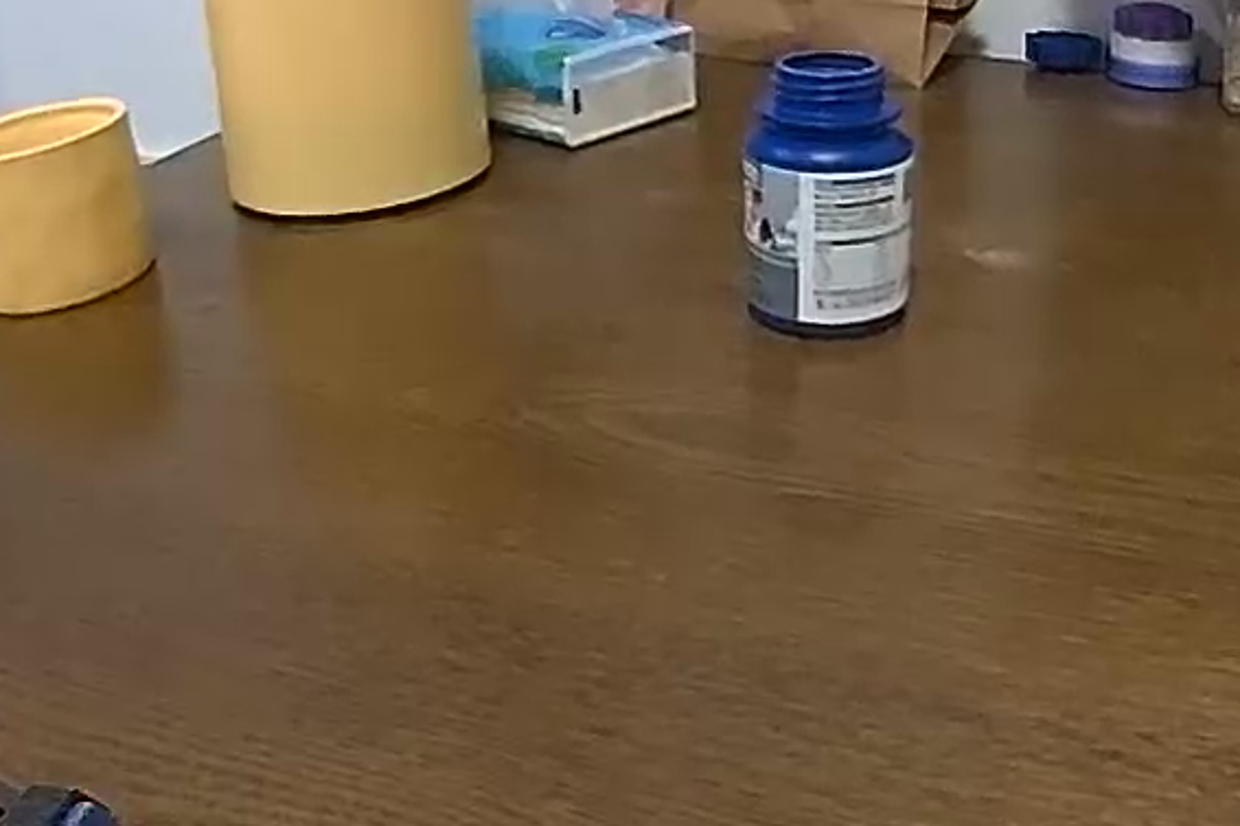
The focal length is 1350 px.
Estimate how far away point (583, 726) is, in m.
0.32
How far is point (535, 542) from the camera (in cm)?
39.0
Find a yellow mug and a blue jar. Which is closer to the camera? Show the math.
Yellow mug: at (38, 207), depth ≈ 54.1 cm
Blue jar: at (827, 200), depth ≈ 47.6 cm
Depths: 47.6 < 54.1
Closer to the camera: blue jar
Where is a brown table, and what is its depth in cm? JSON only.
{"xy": [932, 623], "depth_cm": 34.8}
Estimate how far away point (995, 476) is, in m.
0.41
